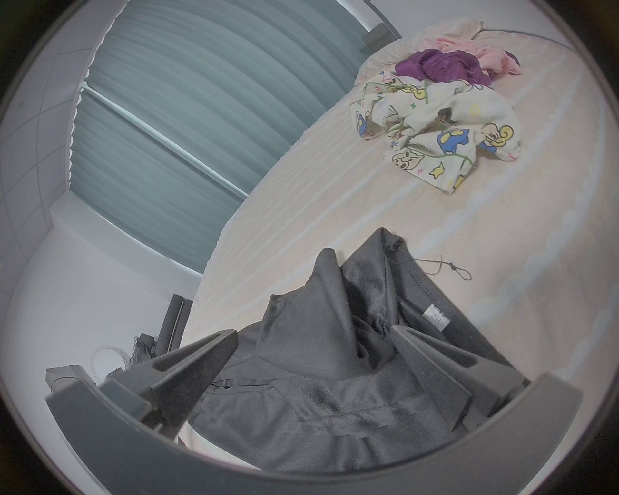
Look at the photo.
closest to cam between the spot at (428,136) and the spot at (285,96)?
the spot at (428,136)
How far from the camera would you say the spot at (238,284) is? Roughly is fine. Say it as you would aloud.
forty-four centimetres
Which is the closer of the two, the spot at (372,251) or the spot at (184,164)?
the spot at (372,251)
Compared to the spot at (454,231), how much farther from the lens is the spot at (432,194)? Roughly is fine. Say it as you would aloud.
three centimetres
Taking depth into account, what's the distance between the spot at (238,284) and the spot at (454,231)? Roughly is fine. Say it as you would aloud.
forty-seven centimetres
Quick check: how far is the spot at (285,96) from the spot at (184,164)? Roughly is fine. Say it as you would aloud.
one hundred seven centimetres
